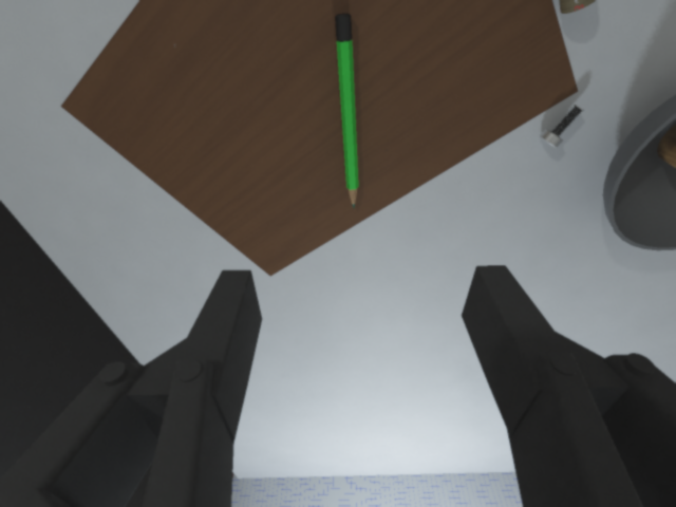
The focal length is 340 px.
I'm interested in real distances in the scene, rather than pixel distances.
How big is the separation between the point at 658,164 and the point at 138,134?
395mm

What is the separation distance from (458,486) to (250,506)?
436 millimetres

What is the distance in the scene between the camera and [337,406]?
0.528 m

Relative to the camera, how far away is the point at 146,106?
0.238 m

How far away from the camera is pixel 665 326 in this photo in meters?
0.395

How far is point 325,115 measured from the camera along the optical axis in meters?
0.242

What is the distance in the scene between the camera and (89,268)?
341 mm

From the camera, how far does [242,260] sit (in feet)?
1.090

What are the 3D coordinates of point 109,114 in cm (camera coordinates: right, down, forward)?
(-16.4, -9.9, 24.2)

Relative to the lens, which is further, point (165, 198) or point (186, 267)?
point (186, 267)

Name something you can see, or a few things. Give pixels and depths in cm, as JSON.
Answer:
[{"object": "pencil", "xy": [348, 100], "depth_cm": 22.7}, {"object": "bolt", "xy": [560, 127], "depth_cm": 23.7}]

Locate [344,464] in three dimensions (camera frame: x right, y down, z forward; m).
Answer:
(0.014, 0.430, 0.691)

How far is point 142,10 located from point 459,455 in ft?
2.588

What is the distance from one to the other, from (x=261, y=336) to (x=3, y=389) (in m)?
0.392

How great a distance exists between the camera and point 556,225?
11.92 inches

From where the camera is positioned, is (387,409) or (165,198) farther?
(387,409)

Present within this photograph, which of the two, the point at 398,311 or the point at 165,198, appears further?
the point at 398,311

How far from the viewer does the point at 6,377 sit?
1.579 ft
